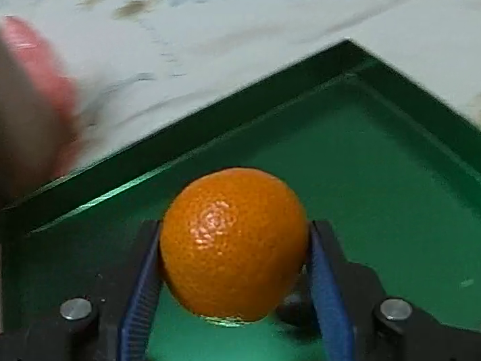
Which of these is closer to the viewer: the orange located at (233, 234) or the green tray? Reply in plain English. That would be the orange.
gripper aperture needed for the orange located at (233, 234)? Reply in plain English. I'd say 3.9 centimeters.
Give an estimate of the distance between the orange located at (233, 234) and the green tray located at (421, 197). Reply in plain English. Best guess: 16.9 centimeters.
